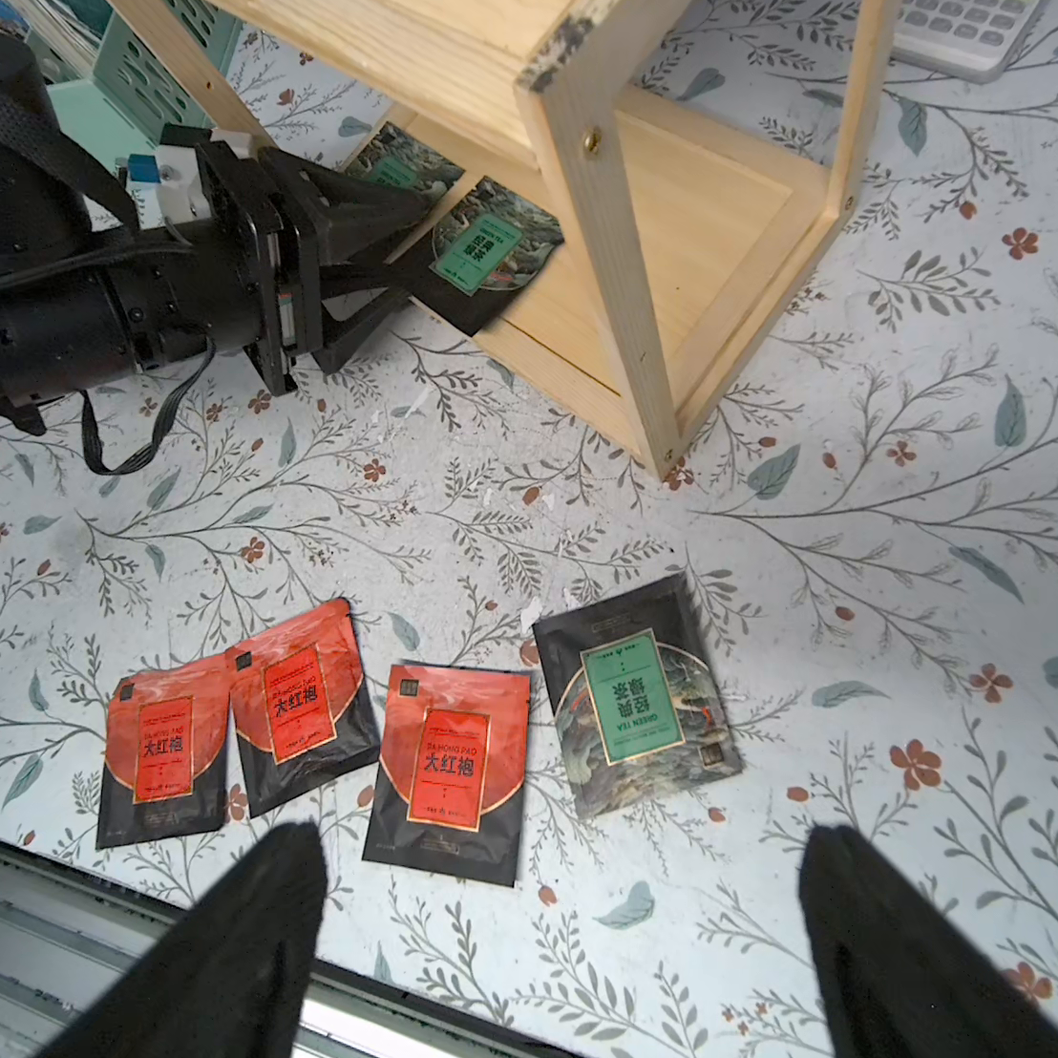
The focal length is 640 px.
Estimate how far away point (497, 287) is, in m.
0.374
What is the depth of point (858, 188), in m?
0.361
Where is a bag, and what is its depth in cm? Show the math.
Location: (453, 751)
Edge pixels: (380, 759), (523, 781)
Size in the image = √((523 - 380)² + (781 - 759)²) = 145 px
Real size ≈ 7.6 cm
Distance = focal length · real size / size in the image = 640 · 7.6 / 145 = 33.5 cm
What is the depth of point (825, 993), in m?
0.089
